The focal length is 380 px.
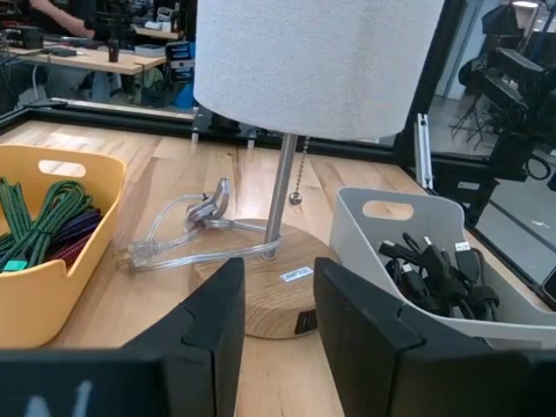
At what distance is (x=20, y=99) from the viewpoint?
197.2 cm

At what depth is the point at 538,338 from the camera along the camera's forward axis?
0.253 m

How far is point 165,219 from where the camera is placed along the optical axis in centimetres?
43.5

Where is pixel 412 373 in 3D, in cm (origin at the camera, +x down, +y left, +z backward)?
(2.5, -2.0, -5.7)

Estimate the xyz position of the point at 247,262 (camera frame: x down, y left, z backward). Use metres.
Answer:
(0.048, 0.028, -0.335)

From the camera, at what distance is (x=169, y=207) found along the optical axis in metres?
0.458

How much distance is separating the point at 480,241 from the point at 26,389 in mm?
600

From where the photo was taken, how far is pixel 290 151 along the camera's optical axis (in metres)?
0.288

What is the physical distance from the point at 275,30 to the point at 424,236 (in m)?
0.310

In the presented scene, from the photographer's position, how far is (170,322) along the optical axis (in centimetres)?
6.6

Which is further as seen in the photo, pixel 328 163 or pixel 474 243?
pixel 328 163

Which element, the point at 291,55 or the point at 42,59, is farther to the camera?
the point at 42,59

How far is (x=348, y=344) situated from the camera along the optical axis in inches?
3.20

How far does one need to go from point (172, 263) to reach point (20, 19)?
2357mm

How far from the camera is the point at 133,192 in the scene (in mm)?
486

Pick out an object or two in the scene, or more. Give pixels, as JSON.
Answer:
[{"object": "clear cord", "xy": [183, 229]}, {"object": "green charger cables", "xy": [29, 226]}]

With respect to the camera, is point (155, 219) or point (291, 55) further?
point (155, 219)

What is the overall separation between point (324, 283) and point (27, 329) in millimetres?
241
